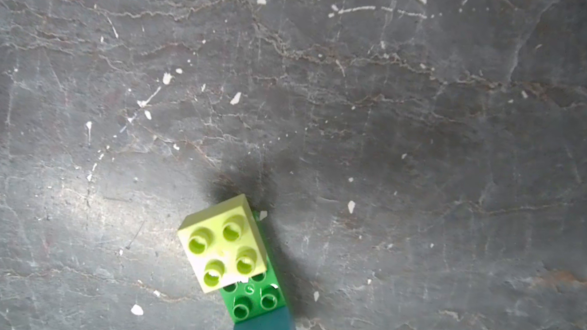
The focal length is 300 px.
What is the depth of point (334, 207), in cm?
17.2
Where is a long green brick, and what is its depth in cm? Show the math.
Position in the image: (252, 299)
Endpoints: (222, 298), (277, 278)
Span in pixels = √((277 − 222)² + (298 − 278)²) = 59 px
Physical span ≈ 3.2 cm
Distance from the camera = focal length × physical span ÷ span in pixels = 300 × 3.2 ÷ 59 = 16.3 cm
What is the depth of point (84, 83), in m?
0.155
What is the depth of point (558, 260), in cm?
18.2
